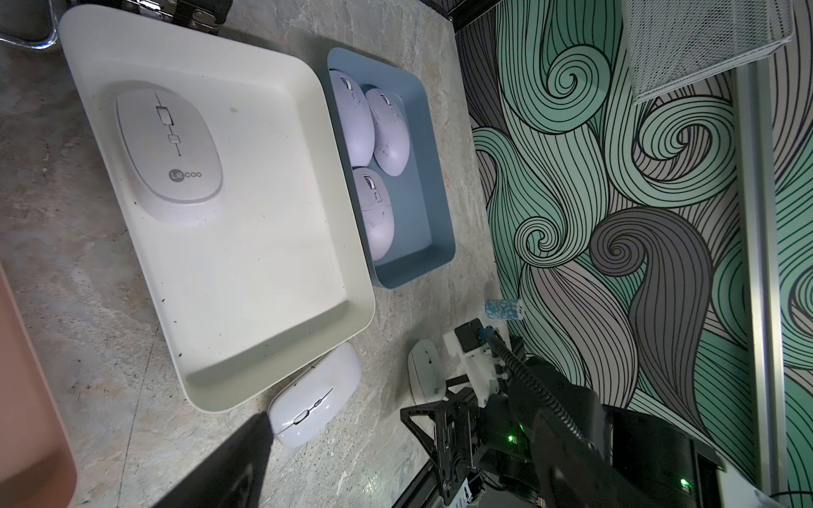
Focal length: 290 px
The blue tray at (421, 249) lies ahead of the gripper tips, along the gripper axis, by 357 mm.
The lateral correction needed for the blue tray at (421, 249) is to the right.
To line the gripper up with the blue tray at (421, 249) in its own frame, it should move 33 mm to the right and 108 mm down.
